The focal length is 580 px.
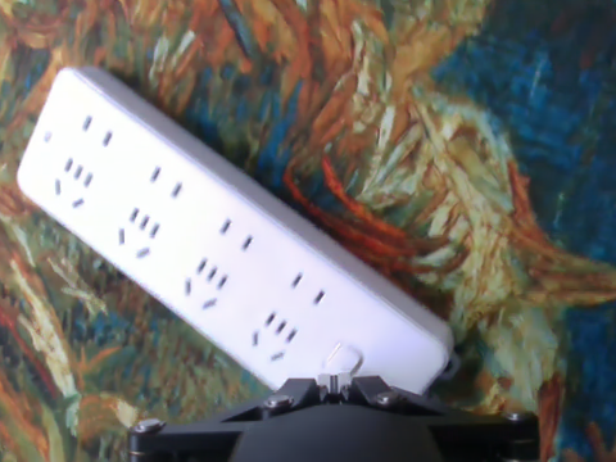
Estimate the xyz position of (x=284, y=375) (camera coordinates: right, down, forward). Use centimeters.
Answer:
(-1.1, 6.9, 28.1)

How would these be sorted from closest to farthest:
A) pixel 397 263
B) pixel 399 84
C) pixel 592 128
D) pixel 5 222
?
pixel 592 128 < pixel 399 84 < pixel 397 263 < pixel 5 222

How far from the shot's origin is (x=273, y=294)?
271mm

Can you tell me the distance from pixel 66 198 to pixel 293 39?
13.8 cm

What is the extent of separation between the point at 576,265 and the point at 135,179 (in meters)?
0.21

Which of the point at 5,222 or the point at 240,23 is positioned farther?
the point at 5,222

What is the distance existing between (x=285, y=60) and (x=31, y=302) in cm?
22.2

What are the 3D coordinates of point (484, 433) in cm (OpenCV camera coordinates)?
(3.7, 4.2, 12.0)

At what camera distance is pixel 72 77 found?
28.0 cm

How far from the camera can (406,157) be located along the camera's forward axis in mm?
262

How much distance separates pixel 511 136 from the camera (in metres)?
0.24

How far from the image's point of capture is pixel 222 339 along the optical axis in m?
0.29

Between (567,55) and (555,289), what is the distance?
0.10 m

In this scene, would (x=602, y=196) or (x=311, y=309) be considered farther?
(x=311, y=309)

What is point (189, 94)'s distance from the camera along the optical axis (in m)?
0.29

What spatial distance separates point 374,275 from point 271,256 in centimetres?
4.9

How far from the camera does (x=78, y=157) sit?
0.29 metres

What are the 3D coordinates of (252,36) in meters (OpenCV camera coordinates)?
(-0.026, -0.091, 0.273)

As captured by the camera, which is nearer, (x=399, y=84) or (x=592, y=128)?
(x=592, y=128)

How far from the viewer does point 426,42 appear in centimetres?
24.6

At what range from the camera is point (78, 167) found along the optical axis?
0.954 feet

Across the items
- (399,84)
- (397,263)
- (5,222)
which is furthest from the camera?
(5,222)

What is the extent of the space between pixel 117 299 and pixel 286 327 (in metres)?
0.12
